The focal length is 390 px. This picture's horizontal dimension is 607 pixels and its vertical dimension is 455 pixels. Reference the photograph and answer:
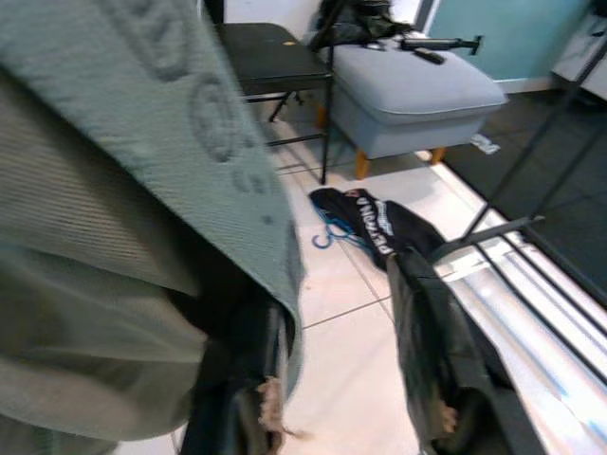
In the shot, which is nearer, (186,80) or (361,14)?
(186,80)

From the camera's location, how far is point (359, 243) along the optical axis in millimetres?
1099

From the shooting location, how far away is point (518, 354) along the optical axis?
921 millimetres

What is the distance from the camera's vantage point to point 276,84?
0.969m

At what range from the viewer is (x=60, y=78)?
61 millimetres

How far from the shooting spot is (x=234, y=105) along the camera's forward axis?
89mm

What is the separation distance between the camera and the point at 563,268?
1.118 meters

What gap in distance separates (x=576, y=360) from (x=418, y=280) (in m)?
1.098

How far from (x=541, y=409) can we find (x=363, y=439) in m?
0.409

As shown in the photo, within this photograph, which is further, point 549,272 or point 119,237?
point 549,272

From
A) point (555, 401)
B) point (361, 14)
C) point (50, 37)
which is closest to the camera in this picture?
point (50, 37)

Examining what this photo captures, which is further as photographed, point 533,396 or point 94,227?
point 533,396

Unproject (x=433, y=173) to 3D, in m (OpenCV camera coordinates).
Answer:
(0.468, -0.178, 1.382)

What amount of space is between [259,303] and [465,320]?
4.1 cm

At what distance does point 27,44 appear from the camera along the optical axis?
2.37 inches

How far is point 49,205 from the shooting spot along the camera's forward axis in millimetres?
63

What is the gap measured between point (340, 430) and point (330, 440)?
0.028m

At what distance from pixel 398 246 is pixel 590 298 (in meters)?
0.546

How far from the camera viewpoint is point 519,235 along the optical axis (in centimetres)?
119.3

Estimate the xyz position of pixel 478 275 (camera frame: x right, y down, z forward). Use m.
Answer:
(0.488, 0.146, 1.074)

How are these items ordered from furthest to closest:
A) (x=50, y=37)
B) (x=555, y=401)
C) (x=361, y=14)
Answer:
(x=361, y=14)
(x=555, y=401)
(x=50, y=37)

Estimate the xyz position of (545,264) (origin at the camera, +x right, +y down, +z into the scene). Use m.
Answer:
(0.709, 0.122, 1.123)
